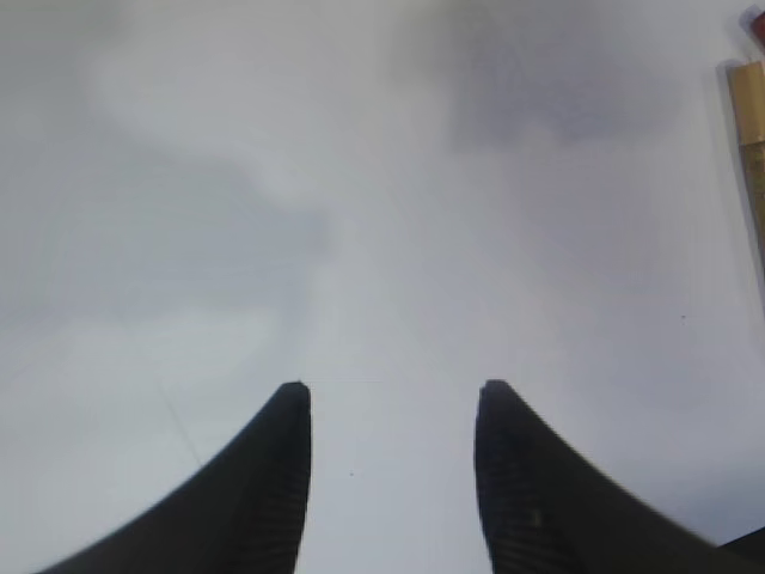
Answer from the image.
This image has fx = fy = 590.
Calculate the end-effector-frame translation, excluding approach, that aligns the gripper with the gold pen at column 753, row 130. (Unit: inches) 5.9 inches right and 1.5 inches up, then it's aligned.
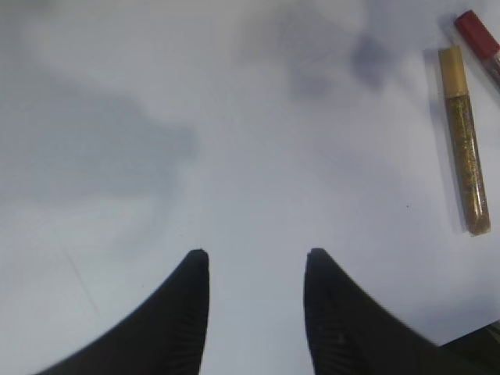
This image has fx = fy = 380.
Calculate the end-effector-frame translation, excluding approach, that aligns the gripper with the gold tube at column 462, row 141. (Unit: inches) 5.5 inches right and 0.0 inches up, then it's aligned.
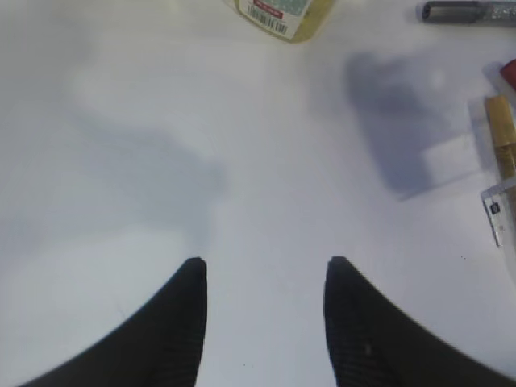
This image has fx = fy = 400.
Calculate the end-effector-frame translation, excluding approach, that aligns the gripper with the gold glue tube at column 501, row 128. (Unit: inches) 6.0 inches right and 0.5 inches up, then it's aligned.
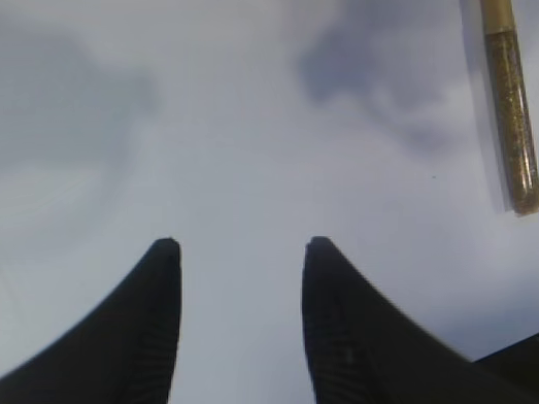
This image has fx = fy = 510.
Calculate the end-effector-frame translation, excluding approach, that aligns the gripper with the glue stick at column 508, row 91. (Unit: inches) 5.4 inches right and 0.1 inches up, then it's aligned.
